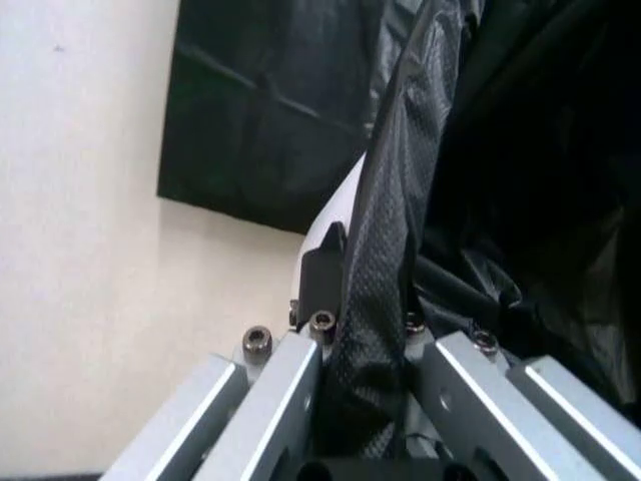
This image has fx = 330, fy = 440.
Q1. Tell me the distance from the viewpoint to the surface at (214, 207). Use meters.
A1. 0.384 meters, roughly.

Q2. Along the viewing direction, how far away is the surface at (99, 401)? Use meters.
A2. The camera is 0.450 meters from the surface at (99, 401).

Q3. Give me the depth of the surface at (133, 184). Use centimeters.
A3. 38.3 centimeters.

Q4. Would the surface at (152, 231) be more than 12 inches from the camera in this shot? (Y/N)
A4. Y

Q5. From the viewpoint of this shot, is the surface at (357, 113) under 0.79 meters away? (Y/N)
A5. Y

